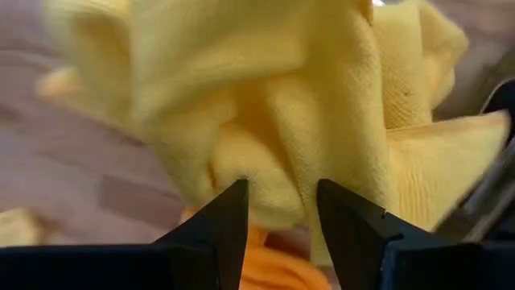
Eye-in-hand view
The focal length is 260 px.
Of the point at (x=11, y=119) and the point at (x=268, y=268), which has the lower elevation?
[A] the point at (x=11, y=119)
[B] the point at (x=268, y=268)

[A] the point at (x=11, y=119)

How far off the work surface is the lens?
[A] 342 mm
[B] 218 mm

[B] 218 mm

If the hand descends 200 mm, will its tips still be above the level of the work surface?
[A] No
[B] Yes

[A] No

